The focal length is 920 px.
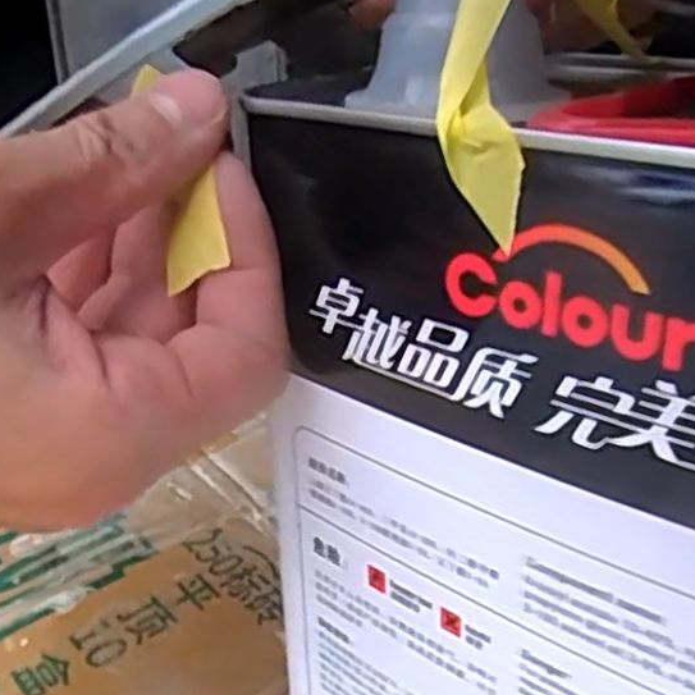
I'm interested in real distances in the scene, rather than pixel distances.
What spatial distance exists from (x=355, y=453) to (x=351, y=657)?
57 mm

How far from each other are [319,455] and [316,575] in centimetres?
3.4

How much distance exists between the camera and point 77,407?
0.151m

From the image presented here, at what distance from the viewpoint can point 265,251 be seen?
18.5 centimetres

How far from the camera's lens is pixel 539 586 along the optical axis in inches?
6.52

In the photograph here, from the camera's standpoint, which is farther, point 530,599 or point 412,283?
point 412,283

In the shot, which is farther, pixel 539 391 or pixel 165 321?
pixel 165 321

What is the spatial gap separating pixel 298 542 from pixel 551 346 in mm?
95

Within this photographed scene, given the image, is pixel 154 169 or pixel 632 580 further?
pixel 154 169

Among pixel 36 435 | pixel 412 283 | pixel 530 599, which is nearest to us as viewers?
pixel 36 435

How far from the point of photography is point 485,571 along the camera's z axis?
0.174m

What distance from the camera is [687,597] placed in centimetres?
14.5

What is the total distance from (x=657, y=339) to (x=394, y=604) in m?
0.092

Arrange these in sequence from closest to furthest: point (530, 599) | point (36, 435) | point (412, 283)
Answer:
point (36, 435)
point (530, 599)
point (412, 283)

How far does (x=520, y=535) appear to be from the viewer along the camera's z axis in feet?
0.544

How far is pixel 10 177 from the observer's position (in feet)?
0.512

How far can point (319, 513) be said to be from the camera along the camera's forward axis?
208mm

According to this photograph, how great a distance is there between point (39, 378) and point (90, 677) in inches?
10.39

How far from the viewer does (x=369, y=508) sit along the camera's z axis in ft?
0.636

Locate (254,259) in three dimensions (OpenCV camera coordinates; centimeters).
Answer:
(-1.9, -1.8, 18.5)

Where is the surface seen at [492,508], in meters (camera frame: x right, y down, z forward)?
(0.027, 0.030, 0.168)

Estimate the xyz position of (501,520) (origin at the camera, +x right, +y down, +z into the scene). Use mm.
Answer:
(28, 32, 168)

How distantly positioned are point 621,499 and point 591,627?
0.027 m
